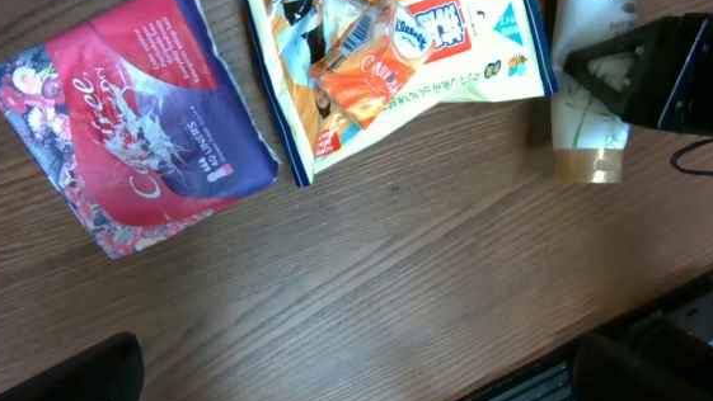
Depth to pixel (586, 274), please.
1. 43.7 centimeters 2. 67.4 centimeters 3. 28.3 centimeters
1
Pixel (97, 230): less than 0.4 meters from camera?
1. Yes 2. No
1
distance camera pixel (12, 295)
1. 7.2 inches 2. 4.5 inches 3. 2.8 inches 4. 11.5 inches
4
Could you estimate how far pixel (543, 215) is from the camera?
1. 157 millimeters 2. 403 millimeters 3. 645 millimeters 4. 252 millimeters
2
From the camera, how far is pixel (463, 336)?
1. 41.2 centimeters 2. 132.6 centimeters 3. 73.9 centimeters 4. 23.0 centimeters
1
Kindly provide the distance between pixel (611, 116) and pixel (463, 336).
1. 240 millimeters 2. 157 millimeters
1
